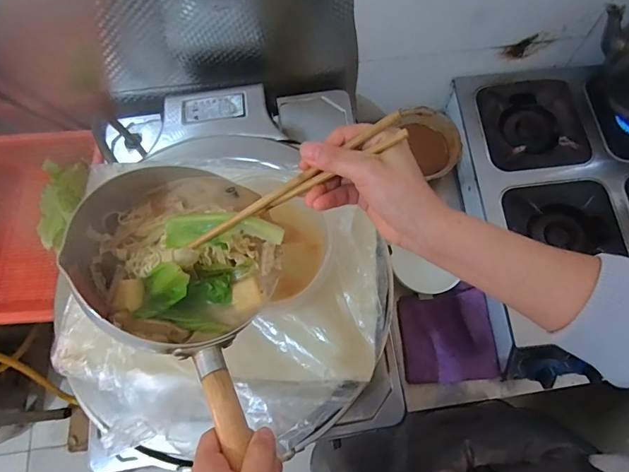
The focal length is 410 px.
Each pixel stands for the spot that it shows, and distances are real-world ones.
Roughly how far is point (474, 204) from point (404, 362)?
1.020 ft

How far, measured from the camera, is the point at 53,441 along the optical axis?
1.34m

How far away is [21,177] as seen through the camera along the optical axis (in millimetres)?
814

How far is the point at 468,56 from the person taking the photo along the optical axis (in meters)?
0.77

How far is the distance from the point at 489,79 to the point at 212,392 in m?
0.74

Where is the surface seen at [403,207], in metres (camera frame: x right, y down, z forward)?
(0.068, -0.022, 0.306)

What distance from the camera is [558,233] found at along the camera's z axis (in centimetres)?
68.3

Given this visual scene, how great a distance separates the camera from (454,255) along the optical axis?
1.016 ft

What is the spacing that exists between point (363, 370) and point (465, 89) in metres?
0.55

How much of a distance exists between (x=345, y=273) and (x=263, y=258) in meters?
0.13

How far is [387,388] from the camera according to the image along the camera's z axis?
58.8 centimetres

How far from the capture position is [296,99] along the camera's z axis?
0.78 metres

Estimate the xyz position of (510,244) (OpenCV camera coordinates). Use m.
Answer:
(0.147, 0.007, 0.298)

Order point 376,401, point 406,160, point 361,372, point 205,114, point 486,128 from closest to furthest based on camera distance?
point 406,160
point 361,372
point 376,401
point 205,114
point 486,128

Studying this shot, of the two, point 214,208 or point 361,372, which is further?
point 361,372

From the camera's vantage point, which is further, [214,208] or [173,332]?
[214,208]

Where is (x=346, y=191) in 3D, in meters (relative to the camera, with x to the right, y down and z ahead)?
(0.028, -0.038, 0.344)

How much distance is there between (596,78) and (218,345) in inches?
31.05

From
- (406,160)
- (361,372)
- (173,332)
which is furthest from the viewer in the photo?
(361,372)

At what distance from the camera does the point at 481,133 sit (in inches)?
28.57

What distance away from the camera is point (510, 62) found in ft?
2.44

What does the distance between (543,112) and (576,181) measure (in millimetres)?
158

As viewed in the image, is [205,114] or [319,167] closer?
[319,167]
